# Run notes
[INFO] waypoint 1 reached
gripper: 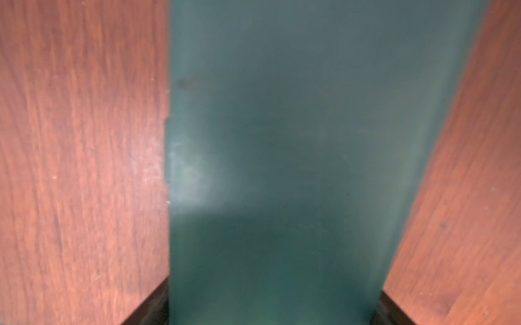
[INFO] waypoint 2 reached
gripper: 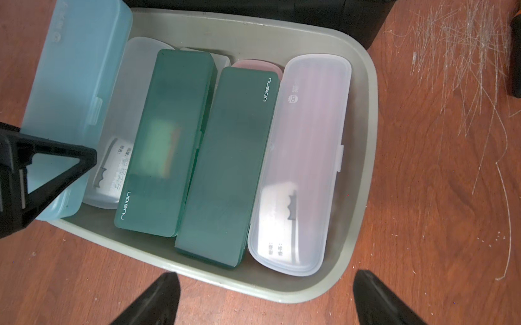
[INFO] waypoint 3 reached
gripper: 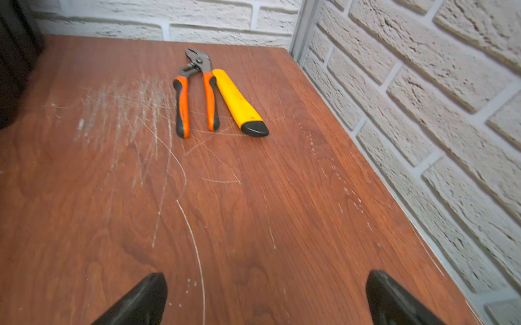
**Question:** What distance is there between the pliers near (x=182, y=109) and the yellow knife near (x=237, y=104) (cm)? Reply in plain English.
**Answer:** Best guess: 7 cm.

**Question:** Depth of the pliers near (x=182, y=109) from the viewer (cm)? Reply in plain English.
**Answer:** The pliers near (x=182, y=109) sits about 27 cm away.

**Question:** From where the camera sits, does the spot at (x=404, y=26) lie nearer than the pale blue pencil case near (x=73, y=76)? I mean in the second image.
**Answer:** no

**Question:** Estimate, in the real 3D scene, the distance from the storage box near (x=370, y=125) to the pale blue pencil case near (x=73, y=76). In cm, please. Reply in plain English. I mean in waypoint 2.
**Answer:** Roughly 28 cm.

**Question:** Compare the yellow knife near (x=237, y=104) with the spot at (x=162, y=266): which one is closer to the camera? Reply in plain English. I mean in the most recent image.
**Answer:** The closer one is the spot at (x=162, y=266).

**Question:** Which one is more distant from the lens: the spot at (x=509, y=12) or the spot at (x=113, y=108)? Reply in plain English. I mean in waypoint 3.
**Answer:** The spot at (x=113, y=108) is further away.

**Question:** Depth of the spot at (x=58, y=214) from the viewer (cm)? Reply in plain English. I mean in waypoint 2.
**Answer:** Roughly 22 cm.

